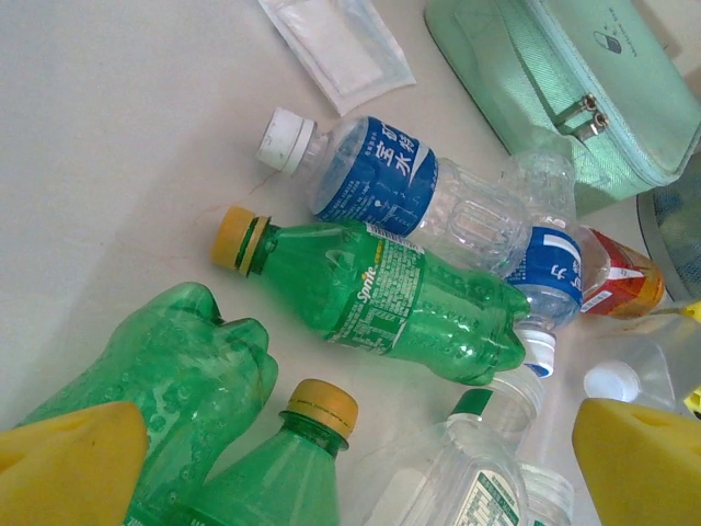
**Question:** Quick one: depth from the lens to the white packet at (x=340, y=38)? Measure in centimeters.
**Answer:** 31.6 cm

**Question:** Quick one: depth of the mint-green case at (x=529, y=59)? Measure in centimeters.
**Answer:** 33.7 cm

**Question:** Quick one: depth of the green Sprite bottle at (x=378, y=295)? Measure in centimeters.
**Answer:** 19.3 cm

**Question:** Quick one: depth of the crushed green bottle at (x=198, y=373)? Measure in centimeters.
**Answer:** 14.4 cm

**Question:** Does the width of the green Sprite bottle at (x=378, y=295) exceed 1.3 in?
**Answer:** yes

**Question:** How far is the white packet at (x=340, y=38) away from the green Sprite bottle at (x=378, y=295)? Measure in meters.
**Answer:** 0.219 m

